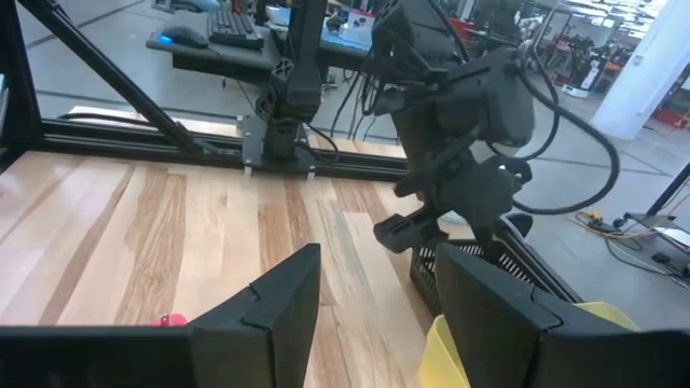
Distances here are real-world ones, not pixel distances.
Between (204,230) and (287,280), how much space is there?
16.13 inches

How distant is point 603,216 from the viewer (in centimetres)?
291.6

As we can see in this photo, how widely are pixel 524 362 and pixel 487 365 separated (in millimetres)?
15

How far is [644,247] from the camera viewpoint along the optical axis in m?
2.679

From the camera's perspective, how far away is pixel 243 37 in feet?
3.368

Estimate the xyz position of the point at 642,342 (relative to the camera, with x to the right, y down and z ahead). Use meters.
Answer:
(0.035, 0.017, 0.041)

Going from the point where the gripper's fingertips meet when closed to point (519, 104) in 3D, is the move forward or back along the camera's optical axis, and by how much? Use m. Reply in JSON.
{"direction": "forward", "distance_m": 0.188}

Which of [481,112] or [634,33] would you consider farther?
[634,33]

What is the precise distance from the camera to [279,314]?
0.064 metres

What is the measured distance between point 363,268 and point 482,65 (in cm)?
28.0

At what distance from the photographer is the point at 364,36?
3.686 ft

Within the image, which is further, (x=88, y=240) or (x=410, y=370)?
(x=88, y=240)

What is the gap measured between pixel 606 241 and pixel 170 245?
123.01 inches

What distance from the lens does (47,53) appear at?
9.369 ft

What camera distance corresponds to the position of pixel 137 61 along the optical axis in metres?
3.148

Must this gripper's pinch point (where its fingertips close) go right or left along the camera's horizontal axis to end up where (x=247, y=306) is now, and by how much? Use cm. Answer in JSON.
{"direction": "left", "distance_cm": 2.9}

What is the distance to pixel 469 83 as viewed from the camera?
297 millimetres

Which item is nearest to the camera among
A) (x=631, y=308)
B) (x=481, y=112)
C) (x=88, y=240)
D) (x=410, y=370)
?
(x=481, y=112)

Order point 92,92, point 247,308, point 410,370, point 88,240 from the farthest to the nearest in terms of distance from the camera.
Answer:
point 92,92 > point 88,240 > point 410,370 > point 247,308

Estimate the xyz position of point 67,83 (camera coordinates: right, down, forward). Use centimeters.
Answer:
(-199.5, -80.5, 248.2)

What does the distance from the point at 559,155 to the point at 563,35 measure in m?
1.857

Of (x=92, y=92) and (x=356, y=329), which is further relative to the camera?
(x=92, y=92)

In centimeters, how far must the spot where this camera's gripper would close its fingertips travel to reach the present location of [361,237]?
40.9

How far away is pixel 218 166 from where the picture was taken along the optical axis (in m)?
0.586

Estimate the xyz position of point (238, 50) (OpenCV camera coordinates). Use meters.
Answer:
(-0.310, -0.419, 1.003)

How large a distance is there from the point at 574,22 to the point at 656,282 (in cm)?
367.6

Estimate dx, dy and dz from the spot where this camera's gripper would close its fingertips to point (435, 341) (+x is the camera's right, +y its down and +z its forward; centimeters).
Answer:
(6.9, 11.2, 20.7)
